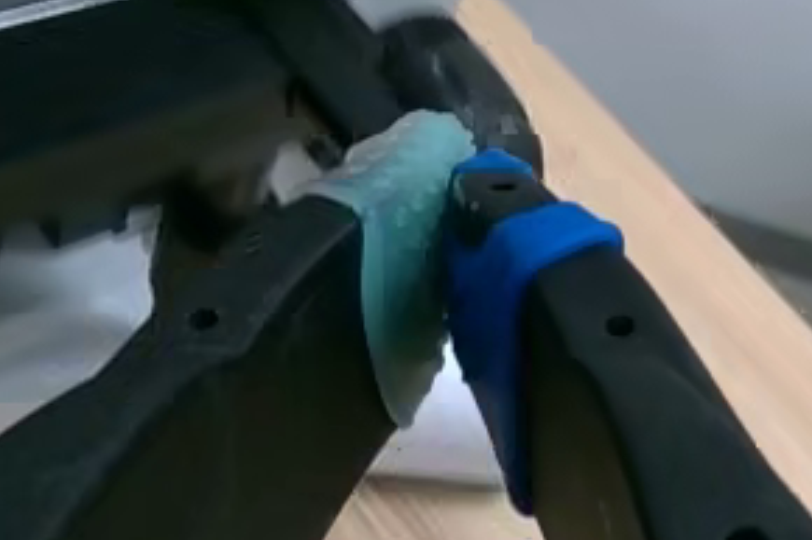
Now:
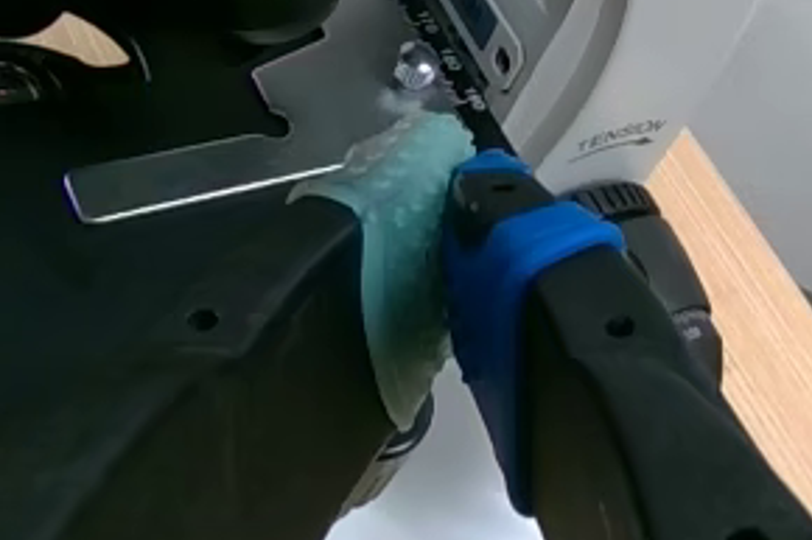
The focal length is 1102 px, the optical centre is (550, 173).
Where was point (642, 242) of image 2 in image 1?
[457, 59]
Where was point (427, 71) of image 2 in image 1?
out of view
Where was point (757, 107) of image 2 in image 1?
[597, 24]
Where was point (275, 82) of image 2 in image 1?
out of view
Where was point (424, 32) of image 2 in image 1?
out of view
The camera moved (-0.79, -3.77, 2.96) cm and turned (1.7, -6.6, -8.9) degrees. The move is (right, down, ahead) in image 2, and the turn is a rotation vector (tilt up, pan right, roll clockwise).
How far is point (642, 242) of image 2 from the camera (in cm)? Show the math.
Match in image 1: (457, 59)
Lens distortion: small
Corrected for the turn = (457, 59) rotated by (-1.7, 6.6, 8.9) degrees = (600, 89)
Parallax in y = 89 - 242 = -153 px
Pixels from centre = 89 - 173 = -84 px
Depth = (focal length * move down - pixels from centre * move ahead) / parallax = (1102 * (-3.77) - (-84) * 2.96) / (-153) = (-4154.54 - (-248.64)) / (-153) = -3905.9 / (-153) = 25.5 cm
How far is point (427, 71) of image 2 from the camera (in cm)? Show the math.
Match in image 1: out of view, so can't triangulate
Depth: about 20.4 cm
